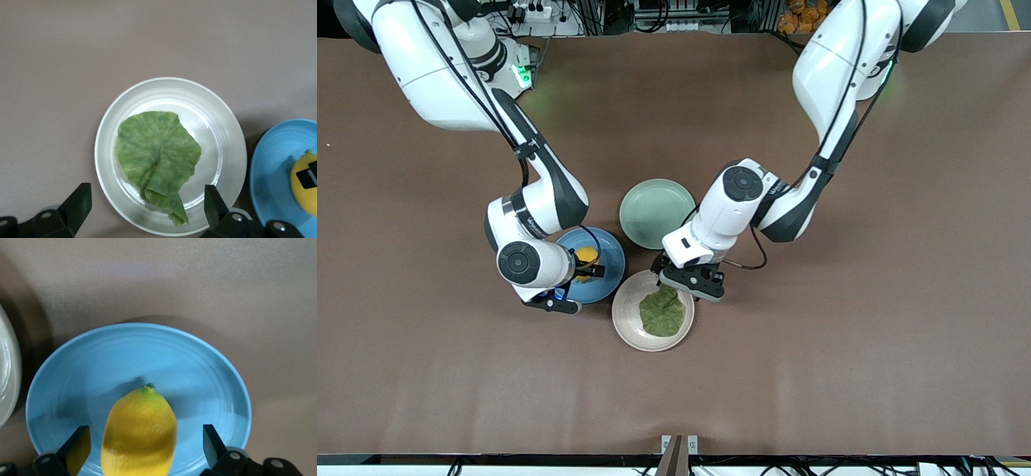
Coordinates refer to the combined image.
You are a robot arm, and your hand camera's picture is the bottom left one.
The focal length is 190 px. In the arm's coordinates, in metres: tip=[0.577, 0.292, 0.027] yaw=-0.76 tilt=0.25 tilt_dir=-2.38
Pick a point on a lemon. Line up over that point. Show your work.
Lemon: at (139, 431)
Where the gripper would land: (147, 427)
Error right in the image ≈ -0.003 m
Error up in the image ≈ 0.016 m, after correcting for the viewing angle (in raw pixels, the point is below the landing spot)
Image right, in the arm's axes = (cos(yaw), sin(yaw)) = (cos(-0.76), sin(-0.76)) = (0.725, -0.689)
Image up, in the arm's axes = (-sin(yaw), cos(yaw)) = (0.689, 0.725)
Move = error right × image right + error up × image up = -0.003 × (0.725, -0.689) + 0.016 × (0.689, 0.725) = (0.009, 0.014) m
Target = tip + move = (0.577, 0.292) + (0.009, 0.014) = (0.586, 0.306) m
Distance to move = √(0.009² + 0.014²) = 0.017 m
Already lined up (within 0.02 m)? 0.017 < 0.02, so yes
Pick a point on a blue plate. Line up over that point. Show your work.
Blue plate: at (188, 366)
Where the gripper would land: (147, 427)
Error right in the image ≈ 0.036 m
Error up in the image ≈ 0.049 m
Image right, in the arm's axes = (cos(yaw), sin(yaw)) = (cos(-0.76), sin(-0.76)) = (0.725, -0.689)
Image up, in the arm's axes = (-sin(yaw), cos(yaw)) = (0.689, 0.725)
Move = error right × image right + error up × image up = 0.036 × (0.725, -0.689) + 0.049 × (0.689, 0.725) = (0.060, 0.011) m
Target = tip + move = (0.577, 0.292) + (0.060, 0.011) = (0.637, 0.303) m
Distance to move = √(0.060² + 0.011²) = 0.061 m
Already lined up (within 0.02 m)? 0.061 ≥ 0.02, so no
